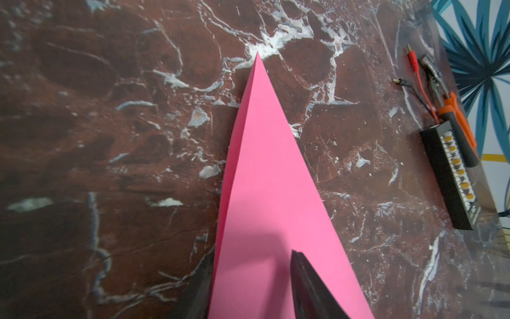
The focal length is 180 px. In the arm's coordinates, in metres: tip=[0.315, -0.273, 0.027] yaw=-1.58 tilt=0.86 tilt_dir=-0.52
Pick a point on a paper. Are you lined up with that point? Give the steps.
Paper: pixel (273, 219)
Going straight down, the gripper lands at: (254, 259)
Offset right in the picture ≈ 0.012 m
Offset up in the picture ≈ 0.018 m
Picture right, in the arm's axes = (cos(yaw), sin(yaw)) = (cos(-1.58), sin(-1.58)) = (-0.009, -1.000)
Picture up, in the arm's axes = (-sin(yaw), cos(yaw)) = (1.000, -0.009)
Move = offset right * picture right + offset up * picture up = 0.012 * (-0.009, -1.000) + 0.018 * (1.000, -0.009) = (0.018, -0.012) m
New position = tip + move = (0.315, -0.273) + (0.018, -0.012) = (0.333, -0.285) m
Distance to move = sqrt(0.018^2 + (-0.012)^2) = 0.022 m
Lined up (within 0.02 m)? 0.022 >= 0.02, so no
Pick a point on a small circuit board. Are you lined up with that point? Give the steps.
Small circuit board: pixel (438, 137)
Going straight down, the gripper lands at: (254, 259)
Offset right in the picture ≈ 0.296 m
Offset up in the picture ≈ 0.117 m
Picture right, in the arm's axes = (cos(yaw), sin(yaw)) = (cos(-1.58), sin(-1.58)) = (-0.009, -1.000)
Picture up, in the arm's axes = (-sin(yaw), cos(yaw)) = (1.000, -0.009)
Move = offset right * picture right + offset up * picture up = 0.296 * (-0.009, -1.000) + 0.117 * (1.000, -0.009) = (0.114, -0.297) m
New position = tip + move = (0.315, -0.273) + (0.114, -0.297) = (0.429, -0.570) m
Distance to move = sqrt(0.114^2 + (-0.297)^2) = 0.318 m
Lined up (within 0.02 m)? 0.318 >= 0.02, so no
